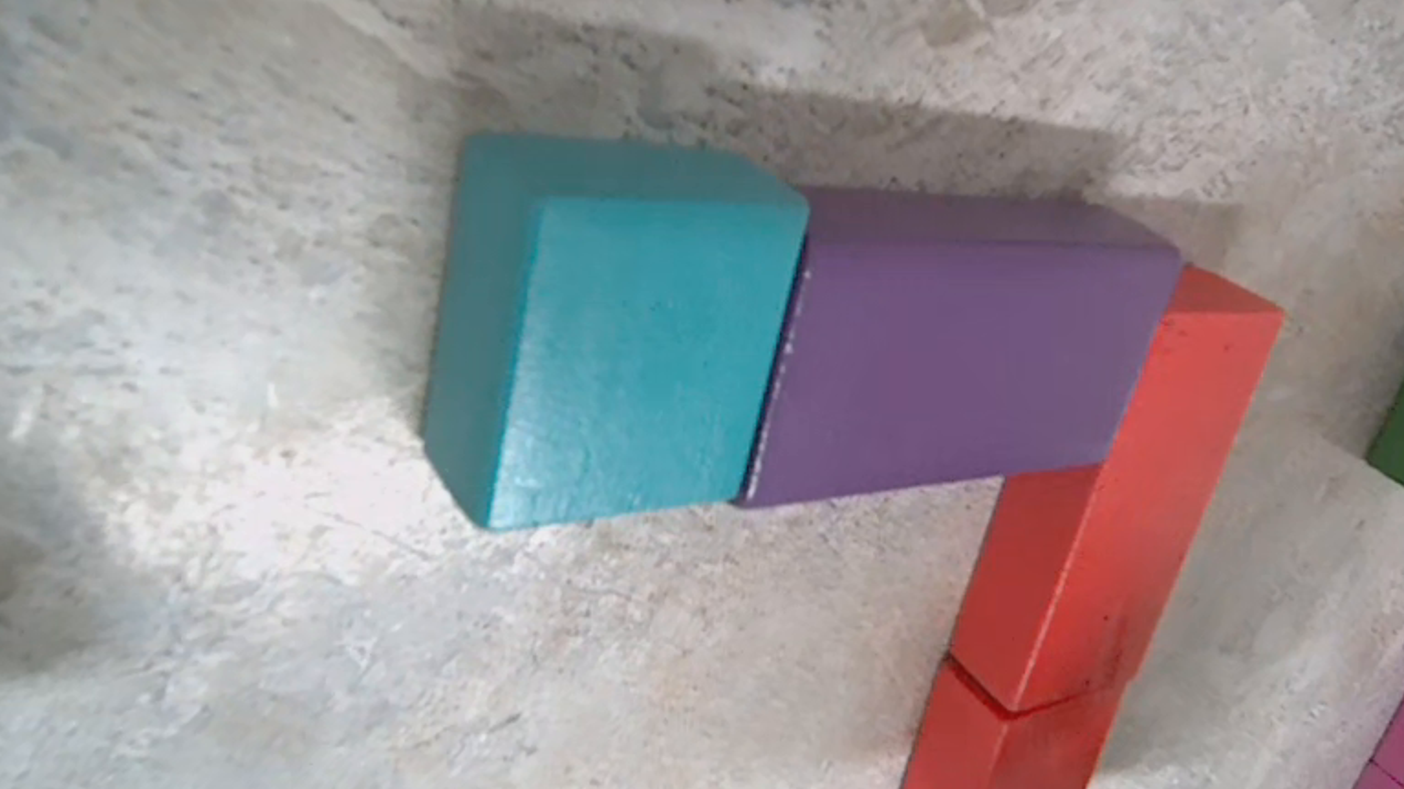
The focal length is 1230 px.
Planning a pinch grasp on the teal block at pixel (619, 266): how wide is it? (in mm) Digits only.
30
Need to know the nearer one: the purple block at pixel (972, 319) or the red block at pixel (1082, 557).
purple block
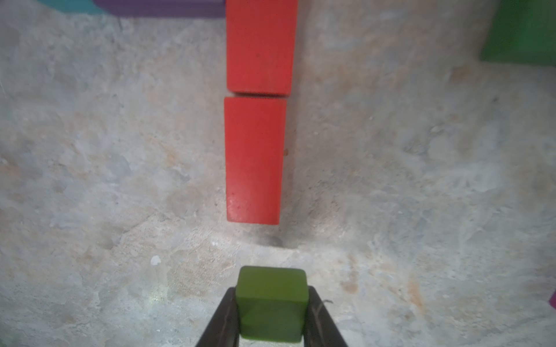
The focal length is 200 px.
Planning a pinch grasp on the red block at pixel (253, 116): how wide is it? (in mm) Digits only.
29
